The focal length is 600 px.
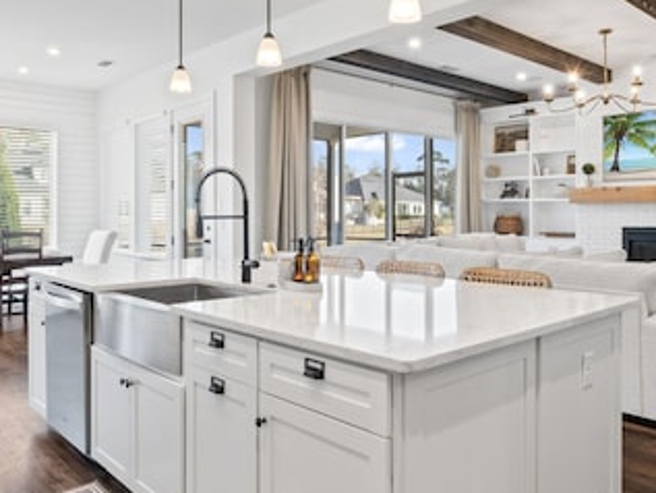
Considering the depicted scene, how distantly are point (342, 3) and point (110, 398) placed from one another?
3.35m

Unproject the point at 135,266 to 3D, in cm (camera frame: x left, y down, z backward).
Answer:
(114, 11, -367)

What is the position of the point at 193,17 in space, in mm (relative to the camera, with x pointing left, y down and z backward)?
(1166, -2007, -5243)

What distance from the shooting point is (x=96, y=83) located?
807cm

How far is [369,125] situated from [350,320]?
6.07 metres

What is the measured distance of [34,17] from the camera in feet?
17.3

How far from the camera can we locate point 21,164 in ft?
26.4

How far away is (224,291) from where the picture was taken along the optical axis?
119 inches

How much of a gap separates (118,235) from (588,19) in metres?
6.21

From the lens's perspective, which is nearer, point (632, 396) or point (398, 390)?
point (398, 390)

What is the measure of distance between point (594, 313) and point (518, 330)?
1.51 feet

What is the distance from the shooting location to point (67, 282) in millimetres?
3059

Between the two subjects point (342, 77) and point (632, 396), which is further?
point (342, 77)

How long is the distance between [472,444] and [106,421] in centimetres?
183

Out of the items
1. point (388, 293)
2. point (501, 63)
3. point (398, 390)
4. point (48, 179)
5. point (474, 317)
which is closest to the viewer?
point (398, 390)

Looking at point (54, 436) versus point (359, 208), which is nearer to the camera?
point (54, 436)

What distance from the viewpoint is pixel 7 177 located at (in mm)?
7919

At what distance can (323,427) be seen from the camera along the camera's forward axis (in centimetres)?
161

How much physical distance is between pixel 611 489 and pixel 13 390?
3828mm

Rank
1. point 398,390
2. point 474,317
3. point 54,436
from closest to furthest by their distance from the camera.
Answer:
point 398,390
point 474,317
point 54,436

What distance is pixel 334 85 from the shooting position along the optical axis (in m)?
7.20

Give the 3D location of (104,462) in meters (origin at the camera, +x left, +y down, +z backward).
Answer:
(1.01, 0.98, -2.85)

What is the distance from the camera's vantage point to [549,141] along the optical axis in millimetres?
8303
